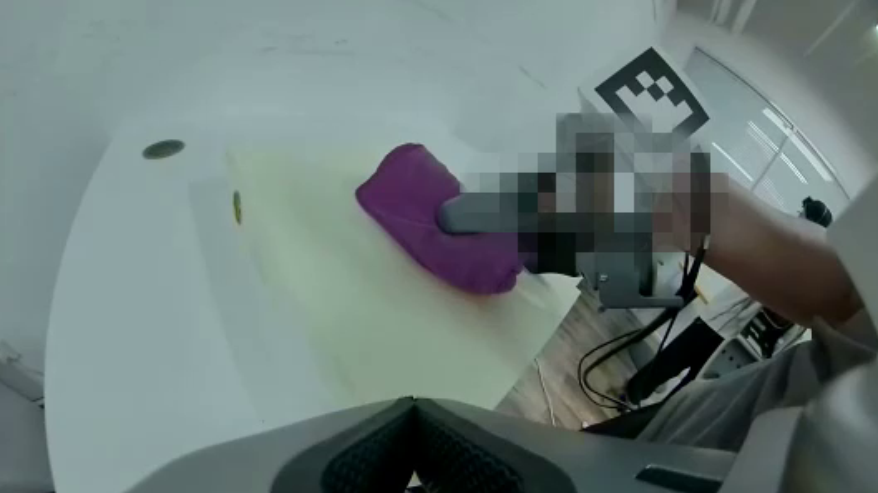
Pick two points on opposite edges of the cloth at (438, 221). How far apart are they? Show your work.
Physical size ≈ 14.5 cm
Opposite edges: (379, 166), (509, 289)
Apparent size = √((509 - 379)² + (289 - 166)²) = 179 px
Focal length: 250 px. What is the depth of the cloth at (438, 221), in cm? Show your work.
Depth = focal length · physical size / apparent size = 250 · 14.5 / 179 = 20.3 cm
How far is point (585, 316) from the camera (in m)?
1.863
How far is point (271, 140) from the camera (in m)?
0.366
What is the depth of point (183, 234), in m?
0.196
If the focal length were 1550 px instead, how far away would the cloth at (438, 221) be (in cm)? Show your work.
Depth = focal length · physical size / apparent size = 1550 · 14.5 / 179 = 125.6 cm
